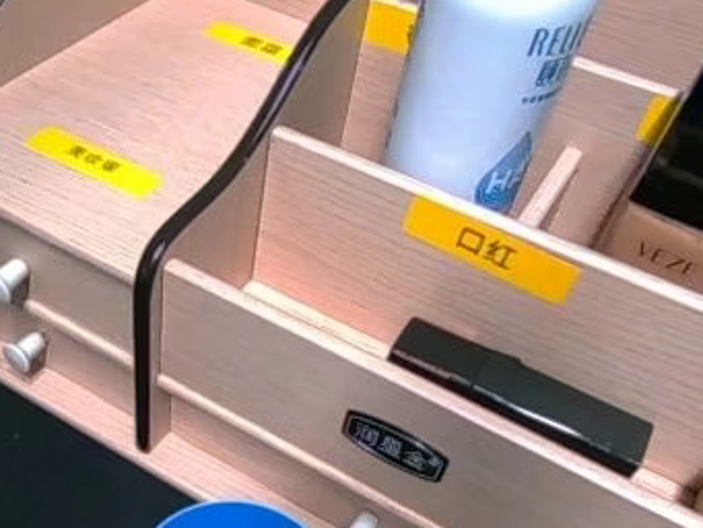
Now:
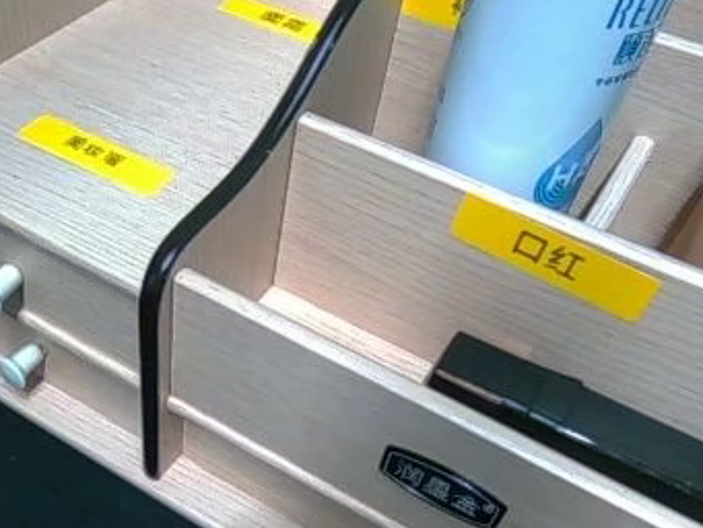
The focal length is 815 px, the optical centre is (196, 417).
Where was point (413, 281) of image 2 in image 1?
[373, 273]
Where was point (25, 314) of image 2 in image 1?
[31, 303]
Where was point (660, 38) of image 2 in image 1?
[579, 63]
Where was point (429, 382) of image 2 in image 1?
[387, 359]
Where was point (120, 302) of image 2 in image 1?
[116, 289]
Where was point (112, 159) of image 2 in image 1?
[109, 166]
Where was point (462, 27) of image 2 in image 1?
[411, 53]
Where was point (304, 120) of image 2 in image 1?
[276, 132]
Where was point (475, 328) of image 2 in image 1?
[428, 315]
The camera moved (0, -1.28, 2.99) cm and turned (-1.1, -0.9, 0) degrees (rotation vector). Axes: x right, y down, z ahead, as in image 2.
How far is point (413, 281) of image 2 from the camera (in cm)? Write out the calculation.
In image 1: (373, 273)
Lens distortion: small
Corrected for the turn = (373, 273) rotated by (1.1, 0.9, 0) degrees = (387, 256)
Disparity in x = 387 - 413 = -26 px
Pixels from centre = 387 - 196 = 191 px
Depth = (focal length × move right - pixels from centre × move ahead) / disparity = (815 × 0 - 191 × 2.99) / (-26) = (0 - 571.09) / (-26) = -571.09 / (-26) = 22.0 cm
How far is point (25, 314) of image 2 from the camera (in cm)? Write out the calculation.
In image 1: (31, 303)
Lens distortion: small
Corrected for the turn = (31, 303) rotated by (1.1, 0.9, 0) degrees = (44, 287)
Disparity in y = 287 - 314 = -27 px
Pixels from centre = 287 - 417 = -130 px
Depth = (focal length × move down - pixels from centre × move ahead) / disparity = (815 × (-1.28) - (-130) × 2.99) / (-27) = (-1043.2 - (-388.7)) / (-27) = -654.5 / (-27) = 24.2 cm
